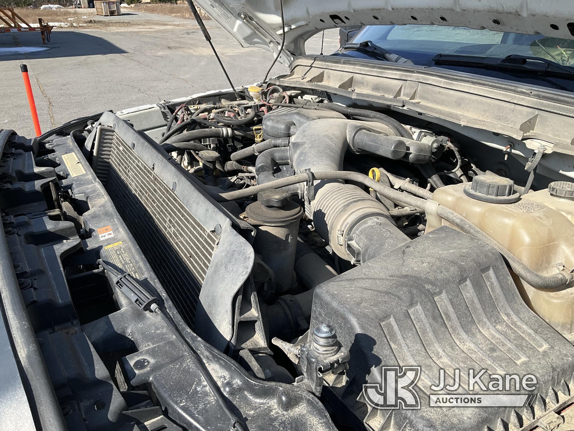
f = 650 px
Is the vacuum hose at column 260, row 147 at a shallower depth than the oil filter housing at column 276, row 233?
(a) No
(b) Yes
a
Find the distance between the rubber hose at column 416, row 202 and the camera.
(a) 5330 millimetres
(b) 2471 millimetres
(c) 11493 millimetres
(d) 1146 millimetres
d
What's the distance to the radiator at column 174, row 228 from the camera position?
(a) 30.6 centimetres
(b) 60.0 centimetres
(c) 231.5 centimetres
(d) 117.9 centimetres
d
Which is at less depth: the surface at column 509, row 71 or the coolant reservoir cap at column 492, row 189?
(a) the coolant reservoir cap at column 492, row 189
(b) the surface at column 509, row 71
a
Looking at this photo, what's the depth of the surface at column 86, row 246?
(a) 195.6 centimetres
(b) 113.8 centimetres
b
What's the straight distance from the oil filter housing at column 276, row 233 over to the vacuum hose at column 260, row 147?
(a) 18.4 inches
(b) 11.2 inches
a
